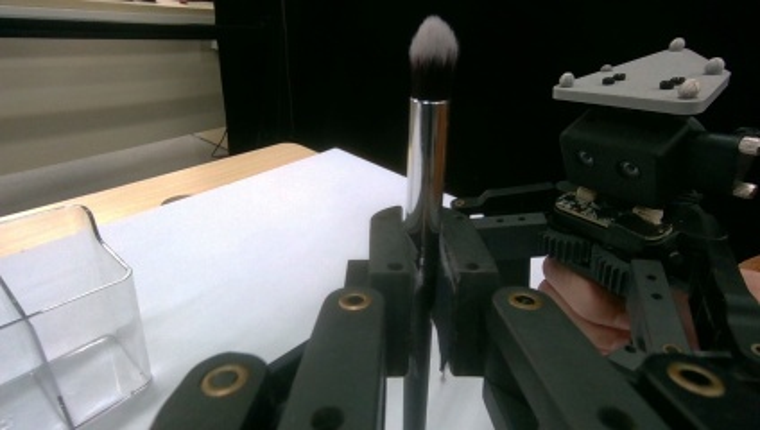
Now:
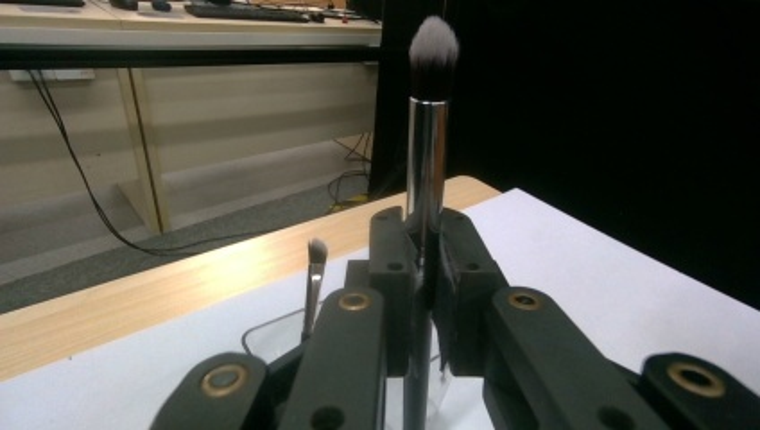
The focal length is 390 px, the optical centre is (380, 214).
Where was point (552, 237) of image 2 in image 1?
[360, 189]
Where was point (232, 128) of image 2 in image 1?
[48, 124]
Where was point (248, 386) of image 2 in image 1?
on the gripper
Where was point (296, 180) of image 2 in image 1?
hidden
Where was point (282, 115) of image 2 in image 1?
[118, 108]
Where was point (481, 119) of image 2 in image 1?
[335, 98]
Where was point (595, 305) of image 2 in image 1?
hidden
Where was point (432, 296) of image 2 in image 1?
on the gripper
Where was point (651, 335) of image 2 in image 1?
hidden
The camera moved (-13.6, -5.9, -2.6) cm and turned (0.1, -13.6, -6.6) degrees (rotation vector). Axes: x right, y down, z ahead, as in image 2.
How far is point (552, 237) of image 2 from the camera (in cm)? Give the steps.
Match in image 1: (360, 189)
Lens distortion: small
Corrected for the turn = (360, 189) rotated by (-0.1, 13.6, 6.6) degrees = (456, 193)
Disparity in x = 456 − 552 = -96 px
Pixels from centre = 456 − 380 = 76 px
Depth = (focal length × move right − pixels from centre × move ahead) ÷ disparity = (390 × (-13.6) − 76 × (-2.6)) ÷ (-96) = (-5304 − (-197.6)) ÷ (-96) = -5106.4 ÷ (-96) = 53.2 cm
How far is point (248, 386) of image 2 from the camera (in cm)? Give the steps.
Match in image 1: it moves with the camera, so can't triangulate
Estimated depth ≈ 5.4 cm
